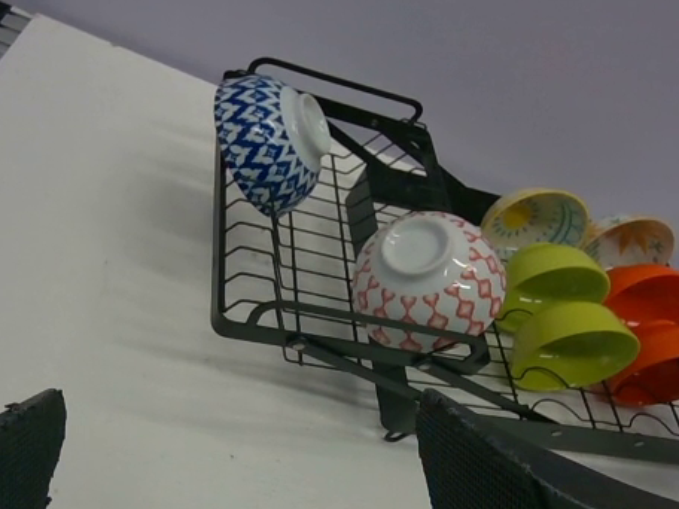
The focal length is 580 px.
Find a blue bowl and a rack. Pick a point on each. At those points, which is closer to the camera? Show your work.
Blue bowl: pixel (271, 128), depth: about 42.0 cm
Rack: pixel (307, 247), depth: about 58.8 cm
Depths: 42.0 < 58.8
Closer to the camera: blue bowl
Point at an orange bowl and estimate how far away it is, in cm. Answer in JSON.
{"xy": [654, 378], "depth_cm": 58.4}
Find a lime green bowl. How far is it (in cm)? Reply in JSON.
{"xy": [575, 344], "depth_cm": 55.6}
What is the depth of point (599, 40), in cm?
59.3
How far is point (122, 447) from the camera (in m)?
0.42
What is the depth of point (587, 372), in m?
0.57
